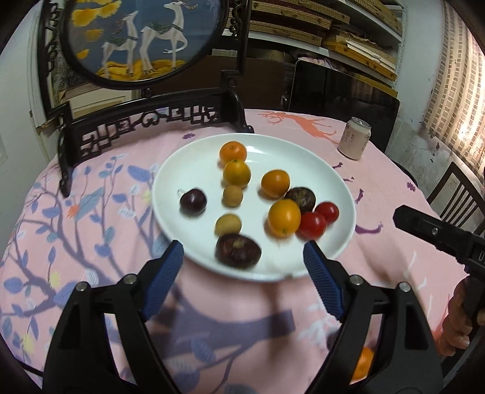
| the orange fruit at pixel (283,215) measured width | 1.4 inches |
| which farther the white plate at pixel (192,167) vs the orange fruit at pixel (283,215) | the white plate |
